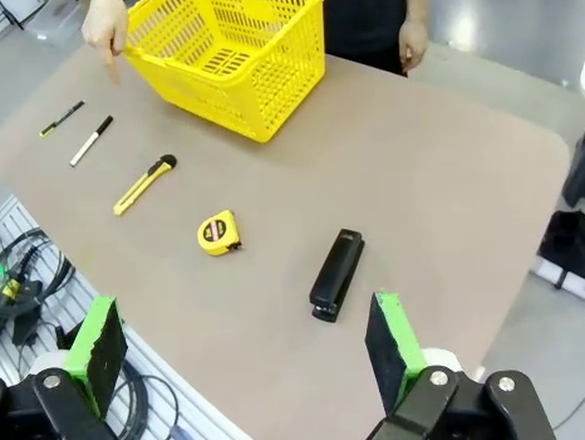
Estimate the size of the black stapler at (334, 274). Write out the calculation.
Physical span: about 11.9 cm
Edges: (318, 319), (351, 232)
Span in the image = sqrt((351 - 318)^2 + (319 - 232)^2) = 93 px
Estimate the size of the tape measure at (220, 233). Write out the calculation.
Physical span: about 6.1 cm
Edges: (199, 243), (237, 226)
Span in the image = sqrt((237 - 199)^2 + (243 - 226)^2) = 42 px
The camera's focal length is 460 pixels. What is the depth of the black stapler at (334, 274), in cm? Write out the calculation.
Depth = focal length * physical span / span in the image = 460 * 11.9 / 93 = 58.9 cm
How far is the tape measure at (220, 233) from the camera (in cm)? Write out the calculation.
Depth = focal length * physical span / span in the image = 460 * 6.1 / 42 = 66.8 cm
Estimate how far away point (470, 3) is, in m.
2.158
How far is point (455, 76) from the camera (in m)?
1.903
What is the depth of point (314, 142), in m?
0.733
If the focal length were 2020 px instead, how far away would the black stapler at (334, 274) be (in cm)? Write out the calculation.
Depth = focal length * physical span / span in the image = 2020 * 11.9 / 93 = 258.5 cm
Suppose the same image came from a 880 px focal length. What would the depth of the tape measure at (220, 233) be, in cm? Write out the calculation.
Depth = focal length * physical span / span in the image = 880 * 6.1 / 42 = 127.8 cm
